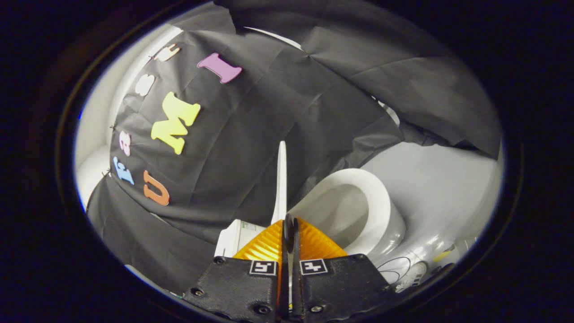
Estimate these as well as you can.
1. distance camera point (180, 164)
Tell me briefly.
Looks like 82.2 centimeters.
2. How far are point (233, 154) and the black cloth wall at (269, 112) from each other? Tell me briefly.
Looks like 39.5 centimeters.
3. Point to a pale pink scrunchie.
I can't tell, because I don't see any pale pink scrunchie.
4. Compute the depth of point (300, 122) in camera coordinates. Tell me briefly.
Roughly 93.7 centimeters from the viewpoint.
